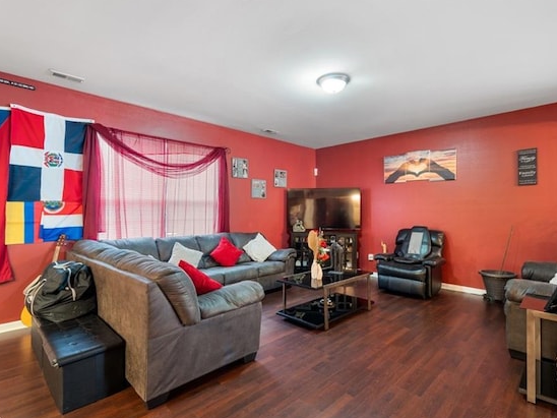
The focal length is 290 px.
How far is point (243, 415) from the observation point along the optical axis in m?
1.82

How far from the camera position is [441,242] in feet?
15.1

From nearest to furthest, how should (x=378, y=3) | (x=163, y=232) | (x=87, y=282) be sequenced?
(x=378, y=3) → (x=87, y=282) → (x=163, y=232)

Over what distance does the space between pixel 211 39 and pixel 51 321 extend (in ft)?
8.64

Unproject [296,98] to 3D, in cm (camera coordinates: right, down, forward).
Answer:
(23, -142, 373)

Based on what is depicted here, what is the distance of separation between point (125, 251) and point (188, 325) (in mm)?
931

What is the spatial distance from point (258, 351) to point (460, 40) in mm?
3203

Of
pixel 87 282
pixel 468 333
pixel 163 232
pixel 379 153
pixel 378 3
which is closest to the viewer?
pixel 378 3

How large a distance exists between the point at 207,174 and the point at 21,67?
247cm

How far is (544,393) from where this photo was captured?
1.90 meters

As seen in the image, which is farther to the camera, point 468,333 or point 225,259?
point 225,259

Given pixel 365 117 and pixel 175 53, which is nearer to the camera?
pixel 175 53

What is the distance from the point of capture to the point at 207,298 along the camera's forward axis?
7.44 ft

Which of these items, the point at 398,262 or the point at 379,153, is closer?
the point at 398,262

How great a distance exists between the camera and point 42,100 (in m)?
3.31

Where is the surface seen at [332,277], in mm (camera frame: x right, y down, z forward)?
(671, 840, 3567)

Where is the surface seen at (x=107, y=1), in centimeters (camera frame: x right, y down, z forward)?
(-117, -142, 202)

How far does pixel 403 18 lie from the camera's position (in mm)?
2147

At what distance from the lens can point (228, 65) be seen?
2.88 metres

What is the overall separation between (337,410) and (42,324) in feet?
7.56

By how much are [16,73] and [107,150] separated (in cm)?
109

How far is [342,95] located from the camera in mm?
3630

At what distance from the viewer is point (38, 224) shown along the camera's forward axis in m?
3.28
